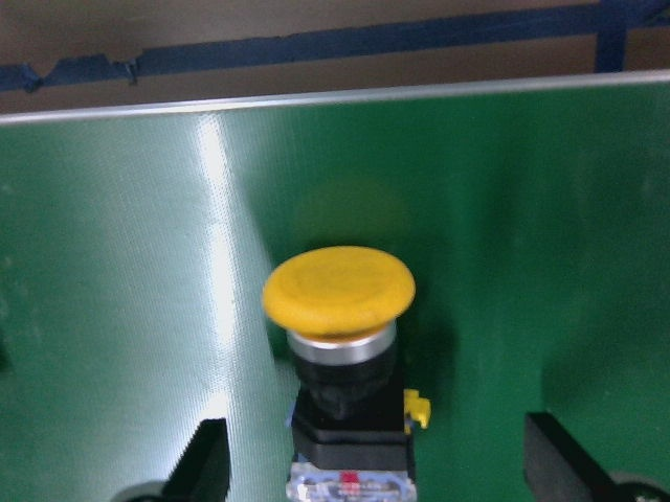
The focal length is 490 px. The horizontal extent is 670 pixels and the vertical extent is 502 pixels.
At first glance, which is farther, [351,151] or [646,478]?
[646,478]

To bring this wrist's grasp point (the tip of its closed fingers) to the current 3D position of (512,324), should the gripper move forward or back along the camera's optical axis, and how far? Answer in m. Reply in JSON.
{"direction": "back", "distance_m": 0.018}

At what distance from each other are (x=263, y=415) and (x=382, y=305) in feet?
0.231

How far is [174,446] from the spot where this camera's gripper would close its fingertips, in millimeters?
73

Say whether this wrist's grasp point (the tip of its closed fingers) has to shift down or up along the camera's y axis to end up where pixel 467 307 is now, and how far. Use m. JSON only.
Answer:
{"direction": "up", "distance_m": 0.041}

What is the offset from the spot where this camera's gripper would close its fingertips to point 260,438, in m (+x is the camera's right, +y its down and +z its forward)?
(-0.038, 0.008, 0.009)

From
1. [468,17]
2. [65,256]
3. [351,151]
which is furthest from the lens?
[468,17]

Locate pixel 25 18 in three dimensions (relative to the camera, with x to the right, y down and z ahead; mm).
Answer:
(-123, -92, 190)

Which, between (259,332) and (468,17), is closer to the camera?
(259,332)

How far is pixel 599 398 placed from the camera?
148mm

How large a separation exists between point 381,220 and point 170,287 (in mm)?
69

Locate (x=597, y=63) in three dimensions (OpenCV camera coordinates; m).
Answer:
(0.094, -0.068, 0.175)

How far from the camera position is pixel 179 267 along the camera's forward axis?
0.147 meters

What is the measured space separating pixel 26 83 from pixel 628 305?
23.5cm

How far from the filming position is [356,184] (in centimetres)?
13.1

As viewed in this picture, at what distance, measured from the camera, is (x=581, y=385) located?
5.79 inches

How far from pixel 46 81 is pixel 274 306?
15.2 centimetres

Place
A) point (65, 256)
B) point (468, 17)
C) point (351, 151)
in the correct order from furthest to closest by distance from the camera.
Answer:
1. point (468, 17)
2. point (65, 256)
3. point (351, 151)

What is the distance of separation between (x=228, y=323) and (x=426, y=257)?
6.5cm

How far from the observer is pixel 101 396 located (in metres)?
0.170

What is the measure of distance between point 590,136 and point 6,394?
0.676 feet

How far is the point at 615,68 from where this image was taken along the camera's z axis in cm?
17.5

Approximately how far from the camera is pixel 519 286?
137mm

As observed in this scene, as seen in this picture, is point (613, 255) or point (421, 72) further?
point (421, 72)

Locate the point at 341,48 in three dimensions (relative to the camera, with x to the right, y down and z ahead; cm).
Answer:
(0.2, -7.6, 18.2)

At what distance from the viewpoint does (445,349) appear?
0.148m

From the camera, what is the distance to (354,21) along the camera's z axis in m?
0.178
